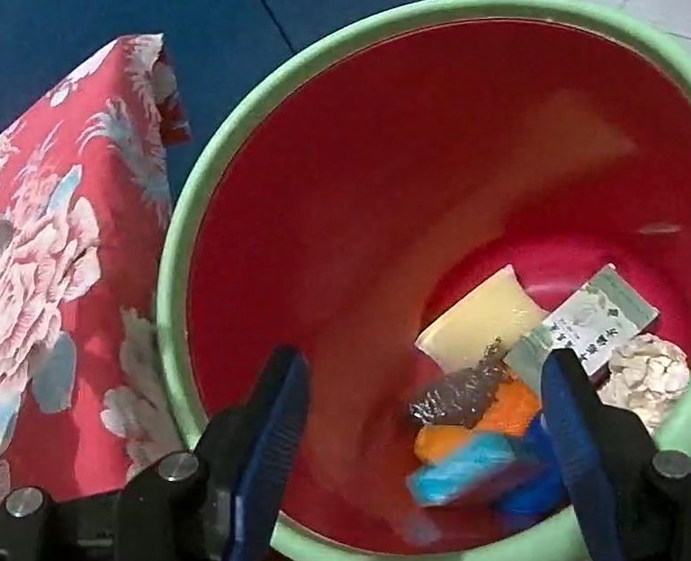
**Question:** From where the camera is, is the spot at pixel (45, 179) the more distant one compared to the spot at pixel (297, 528)?
**Answer:** Yep.

**Question:** Give me the range from the camera to the spot at pixel (81, 14).
**Answer:** 0.633 m.

**Question:** Given the spot at pixel (670, 443) and the spot at pixel (638, 466), return the one farther from the camera.
**Answer:** The spot at pixel (670, 443).

**Question:** The spot at pixel (654, 469): less than 0.03 m from camera?
**Answer:** Nope.

